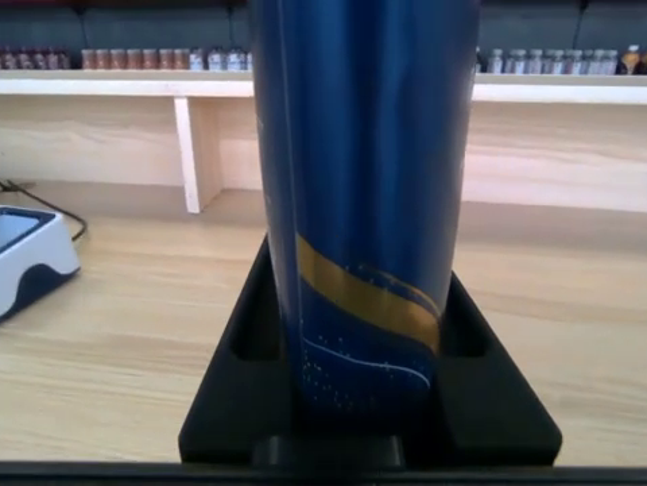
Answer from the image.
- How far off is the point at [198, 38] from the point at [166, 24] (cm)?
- approx. 16.7 cm
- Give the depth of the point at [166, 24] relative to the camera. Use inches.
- approx. 83.2 in
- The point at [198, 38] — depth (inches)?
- approx. 83.9 in
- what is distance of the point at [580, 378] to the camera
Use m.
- approx. 0.342 m
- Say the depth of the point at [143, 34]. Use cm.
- approx. 214.6 cm
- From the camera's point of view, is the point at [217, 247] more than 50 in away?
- no
